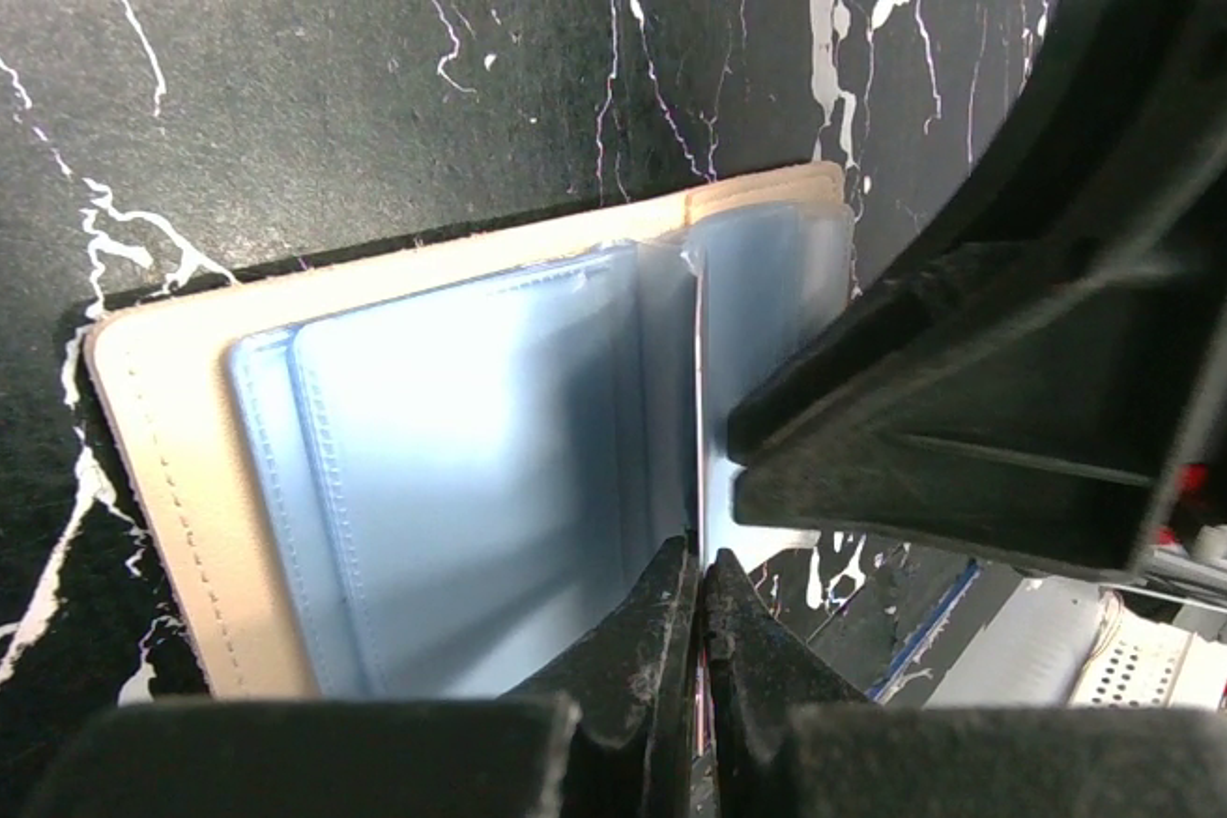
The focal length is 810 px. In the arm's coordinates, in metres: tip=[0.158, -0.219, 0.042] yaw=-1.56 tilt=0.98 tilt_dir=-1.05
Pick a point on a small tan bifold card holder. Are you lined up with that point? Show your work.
Small tan bifold card holder: pixel (161, 345)
Where the gripper would land if lowered straight down: (609, 514)
Gap right in the image ≈ -0.067 m
Gap up in the image ≈ 0.052 m
Image right, in the arm's axes = (cos(yaw), sin(yaw)) = (cos(-1.56), sin(-1.56)) = (0.011, -1.000)
Image up, in the arm's axes = (-sin(yaw), cos(yaw)) = (1.000, 0.011)
Move = gap right × image right + gap up × image up = -0.067 × (0.011, -1.000) + 0.052 × (1.000, 0.011) = (0.051, 0.068) m
New position = tip + move = (0.158, -0.219) + (0.051, 0.068) = (0.209, -0.151) m
Length of the move = √(0.051² + 0.068²) = 0.085 m
Lined up (within 0.02 m)? 0.085 ≥ 0.02, so no
